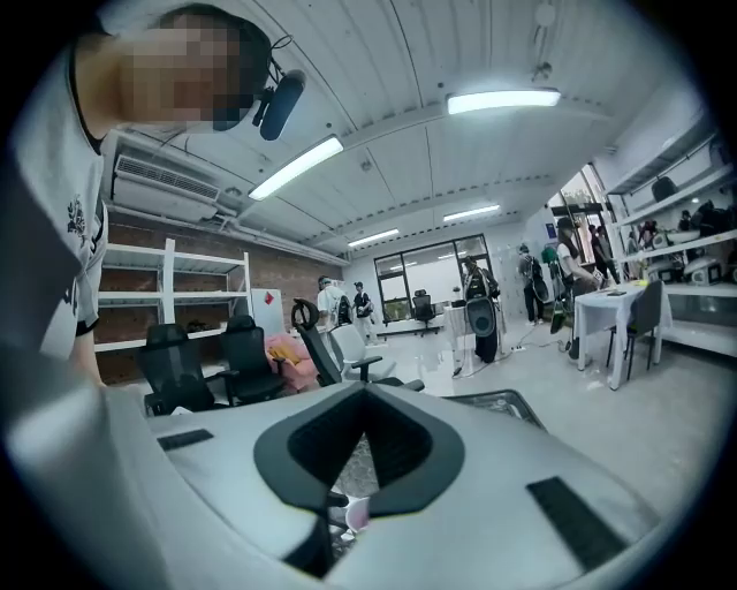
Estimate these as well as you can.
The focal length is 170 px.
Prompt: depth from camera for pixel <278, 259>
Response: 9.3ft.

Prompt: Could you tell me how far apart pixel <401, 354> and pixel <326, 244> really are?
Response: 8.6ft.

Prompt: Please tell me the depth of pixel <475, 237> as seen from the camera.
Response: 11.6ft.

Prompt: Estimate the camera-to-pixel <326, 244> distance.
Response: 11.7ft.

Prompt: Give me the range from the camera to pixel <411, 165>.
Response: 6.0ft.

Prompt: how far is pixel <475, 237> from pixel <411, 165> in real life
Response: 8.5ft.

